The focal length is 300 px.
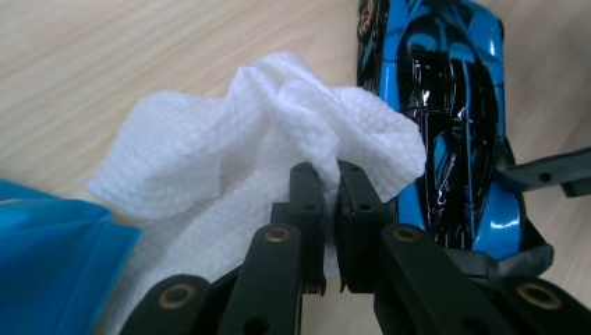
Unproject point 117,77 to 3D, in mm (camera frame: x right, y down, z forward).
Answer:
(-76, -38, 128)

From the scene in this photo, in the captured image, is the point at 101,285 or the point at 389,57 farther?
the point at 389,57

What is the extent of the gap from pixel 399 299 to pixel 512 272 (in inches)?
2.87

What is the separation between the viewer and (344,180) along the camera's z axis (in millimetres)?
81

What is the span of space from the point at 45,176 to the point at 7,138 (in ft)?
0.067

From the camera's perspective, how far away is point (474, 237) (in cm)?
11.1

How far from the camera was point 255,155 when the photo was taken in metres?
0.100

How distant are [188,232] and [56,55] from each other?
9.8 cm

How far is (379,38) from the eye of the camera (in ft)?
0.439

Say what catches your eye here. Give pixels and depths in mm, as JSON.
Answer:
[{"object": "white wipe", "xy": [230, 147], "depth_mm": 97}, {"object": "blue toy car", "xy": [452, 105], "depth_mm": 116}]

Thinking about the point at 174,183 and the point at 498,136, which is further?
the point at 498,136

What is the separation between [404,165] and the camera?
0.301 feet

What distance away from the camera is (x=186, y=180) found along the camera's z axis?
9.5 cm

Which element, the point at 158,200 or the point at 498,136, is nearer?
the point at 158,200

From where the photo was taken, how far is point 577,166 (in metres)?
0.094

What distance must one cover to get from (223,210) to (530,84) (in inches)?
7.38

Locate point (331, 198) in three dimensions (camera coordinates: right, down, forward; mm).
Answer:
(11, 9, 91)

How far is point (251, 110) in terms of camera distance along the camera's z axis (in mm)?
96
